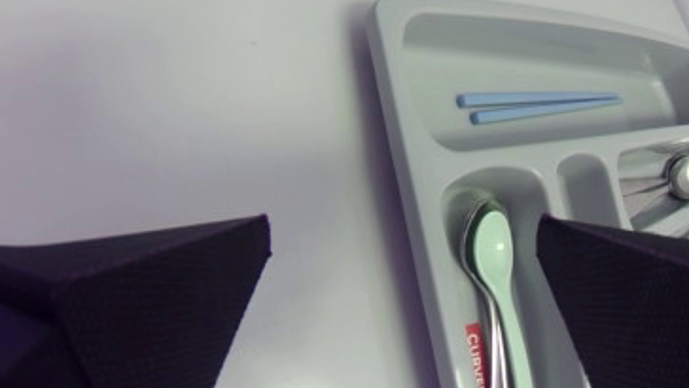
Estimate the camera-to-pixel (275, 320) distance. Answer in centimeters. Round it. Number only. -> 17
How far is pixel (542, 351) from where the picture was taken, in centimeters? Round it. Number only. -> 20
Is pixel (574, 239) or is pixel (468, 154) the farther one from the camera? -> pixel (468, 154)
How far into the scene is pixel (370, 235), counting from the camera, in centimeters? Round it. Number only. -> 20
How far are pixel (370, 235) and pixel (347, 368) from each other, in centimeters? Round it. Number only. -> 6
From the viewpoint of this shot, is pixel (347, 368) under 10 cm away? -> no
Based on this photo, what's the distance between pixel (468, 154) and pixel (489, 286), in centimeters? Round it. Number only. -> 7
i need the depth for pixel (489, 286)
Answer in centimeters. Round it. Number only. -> 20
